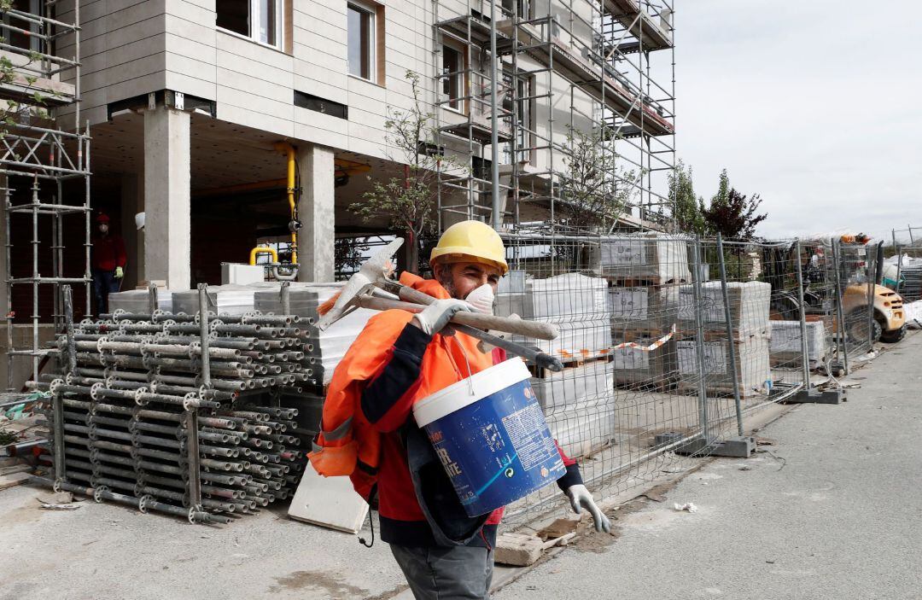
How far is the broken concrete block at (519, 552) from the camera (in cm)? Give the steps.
Edge pixels: (495, 548), (543, 548)
Actual size ≈ 29.2 cm
Size in the image = 543 - 495 = 48 px
Focal length ≈ 740 px
Depth = focal length · actual size / size in the image = 740 · 29.2 / 48 = 450.2 cm
